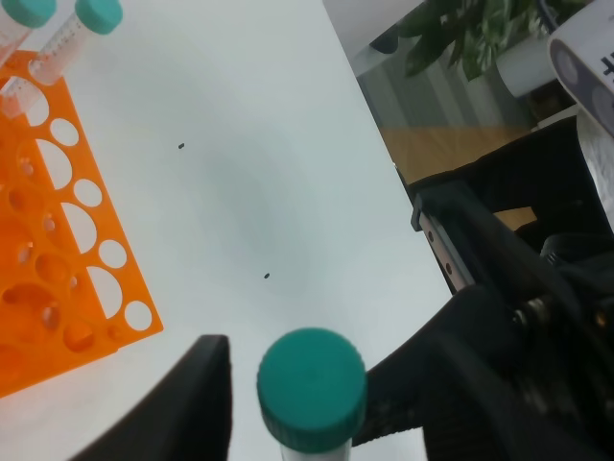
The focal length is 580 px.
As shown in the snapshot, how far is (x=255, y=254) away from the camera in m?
0.483

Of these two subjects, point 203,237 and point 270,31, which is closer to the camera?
point 203,237

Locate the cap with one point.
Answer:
(312, 384)

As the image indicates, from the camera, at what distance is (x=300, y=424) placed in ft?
0.339

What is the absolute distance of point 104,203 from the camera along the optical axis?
31.9 centimetres

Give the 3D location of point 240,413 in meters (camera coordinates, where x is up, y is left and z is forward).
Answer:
(-0.126, 0.051, 0.410)

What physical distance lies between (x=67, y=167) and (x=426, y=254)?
0.470m

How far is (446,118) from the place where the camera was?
3.123 metres

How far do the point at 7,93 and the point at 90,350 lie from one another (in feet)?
0.494

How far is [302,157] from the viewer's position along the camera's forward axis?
1.930 feet

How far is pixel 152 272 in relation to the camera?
1.309ft

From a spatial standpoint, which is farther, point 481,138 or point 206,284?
point 481,138

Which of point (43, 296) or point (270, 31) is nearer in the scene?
point (43, 296)

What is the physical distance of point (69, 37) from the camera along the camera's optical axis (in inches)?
11.44

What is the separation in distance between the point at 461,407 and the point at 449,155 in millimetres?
2981

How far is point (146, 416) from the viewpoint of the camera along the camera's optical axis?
89 mm

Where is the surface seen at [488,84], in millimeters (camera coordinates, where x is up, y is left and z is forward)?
(1005, -1180, 3932)

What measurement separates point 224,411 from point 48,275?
21.1 centimetres
